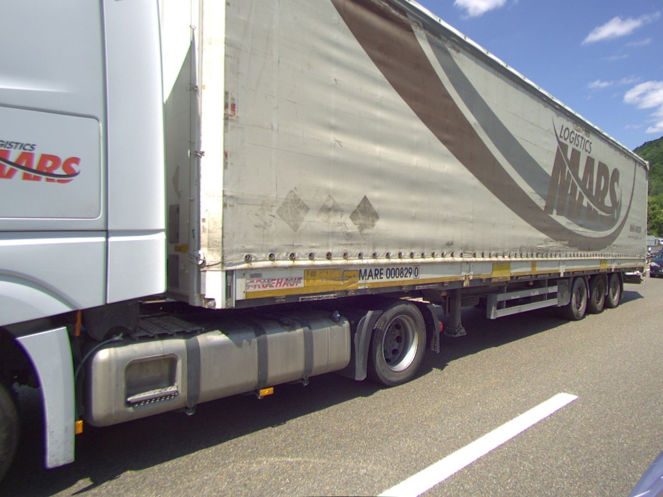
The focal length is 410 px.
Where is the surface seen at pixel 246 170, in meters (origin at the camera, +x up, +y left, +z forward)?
(0.58, 0.65, 3.16)

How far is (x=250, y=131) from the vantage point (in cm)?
314

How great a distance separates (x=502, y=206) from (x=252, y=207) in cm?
405

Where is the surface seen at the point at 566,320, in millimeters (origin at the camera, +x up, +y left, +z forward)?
(-1374, -4660, 8000)

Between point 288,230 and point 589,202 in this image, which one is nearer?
point 288,230

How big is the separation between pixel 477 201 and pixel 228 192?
3.49m

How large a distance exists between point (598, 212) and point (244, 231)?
8479mm

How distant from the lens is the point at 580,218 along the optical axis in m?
7.86

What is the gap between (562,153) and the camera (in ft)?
23.9

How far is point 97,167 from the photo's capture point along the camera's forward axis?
8.49 ft

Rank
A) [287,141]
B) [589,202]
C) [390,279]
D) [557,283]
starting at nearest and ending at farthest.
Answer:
[287,141], [390,279], [557,283], [589,202]

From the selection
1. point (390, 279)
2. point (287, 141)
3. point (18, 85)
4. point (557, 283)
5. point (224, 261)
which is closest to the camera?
point (18, 85)

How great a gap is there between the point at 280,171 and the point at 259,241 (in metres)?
0.58

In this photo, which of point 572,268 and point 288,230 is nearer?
point 288,230

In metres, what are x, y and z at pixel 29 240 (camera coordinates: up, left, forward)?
(0.04, 1.69, 2.38)

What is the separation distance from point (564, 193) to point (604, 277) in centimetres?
320

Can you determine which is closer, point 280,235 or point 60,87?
point 60,87

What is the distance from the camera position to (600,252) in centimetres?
875

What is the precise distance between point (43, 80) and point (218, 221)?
51.9 inches

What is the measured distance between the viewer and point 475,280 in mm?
5333

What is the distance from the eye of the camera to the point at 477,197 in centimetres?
535

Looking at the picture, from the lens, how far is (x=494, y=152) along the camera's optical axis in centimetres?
561

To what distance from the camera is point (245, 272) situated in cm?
315
